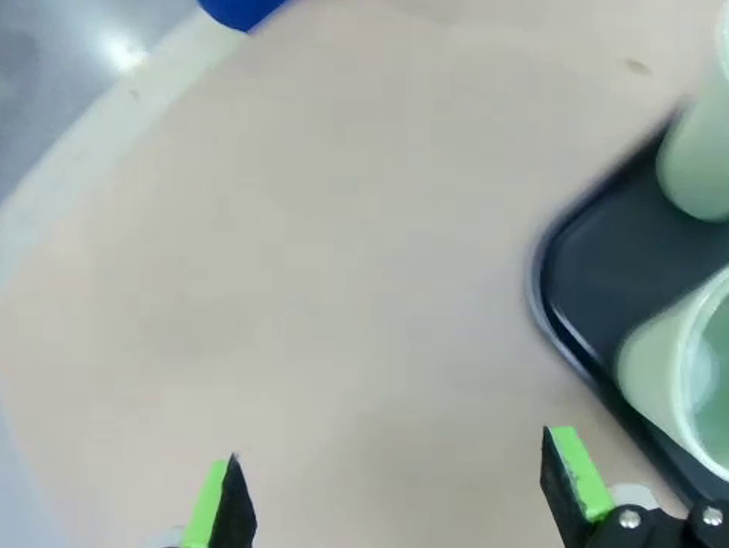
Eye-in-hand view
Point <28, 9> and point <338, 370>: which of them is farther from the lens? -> I'd go with point <28, 9>.
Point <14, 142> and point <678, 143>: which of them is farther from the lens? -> I'd go with point <14, 142>.
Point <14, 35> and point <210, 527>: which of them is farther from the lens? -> I'd go with point <14, 35>.
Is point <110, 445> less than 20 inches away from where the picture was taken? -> Yes.
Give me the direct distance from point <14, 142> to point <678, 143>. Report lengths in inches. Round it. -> It comes to 82 inches.
